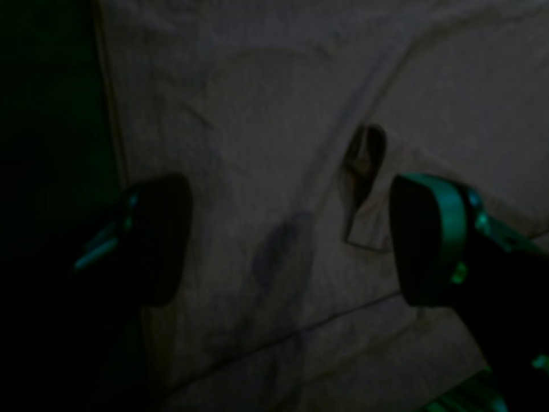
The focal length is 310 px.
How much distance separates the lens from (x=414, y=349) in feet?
0.618

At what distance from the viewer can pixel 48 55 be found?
0.121 meters

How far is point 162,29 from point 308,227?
109 millimetres

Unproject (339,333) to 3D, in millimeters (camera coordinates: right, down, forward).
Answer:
(36, 70, 168)

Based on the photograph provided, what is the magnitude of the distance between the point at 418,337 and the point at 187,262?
0.150 m

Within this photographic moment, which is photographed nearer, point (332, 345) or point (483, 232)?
point (483, 232)

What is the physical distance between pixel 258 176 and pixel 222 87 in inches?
1.67

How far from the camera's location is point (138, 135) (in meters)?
0.132

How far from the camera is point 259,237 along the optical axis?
0.151 metres

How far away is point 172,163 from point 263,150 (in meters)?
0.041

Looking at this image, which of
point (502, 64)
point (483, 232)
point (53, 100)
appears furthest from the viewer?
point (502, 64)

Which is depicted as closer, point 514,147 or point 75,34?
point 75,34

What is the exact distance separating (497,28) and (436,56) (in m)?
0.063

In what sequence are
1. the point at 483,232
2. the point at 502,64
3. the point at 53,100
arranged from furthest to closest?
1. the point at 502,64
2. the point at 53,100
3. the point at 483,232

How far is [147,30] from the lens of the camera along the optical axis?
13.1 cm

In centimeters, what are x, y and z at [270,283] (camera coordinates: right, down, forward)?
(-0.2, 3.9, 15.5)

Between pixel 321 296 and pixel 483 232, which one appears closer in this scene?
pixel 483 232

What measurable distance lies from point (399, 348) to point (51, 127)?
208 millimetres

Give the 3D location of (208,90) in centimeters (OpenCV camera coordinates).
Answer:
(-2.8, -5.0, 13.8)

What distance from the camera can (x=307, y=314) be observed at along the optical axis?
163mm

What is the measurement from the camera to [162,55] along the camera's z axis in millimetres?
132

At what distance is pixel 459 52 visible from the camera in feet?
0.623

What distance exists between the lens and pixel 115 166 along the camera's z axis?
0.428 feet
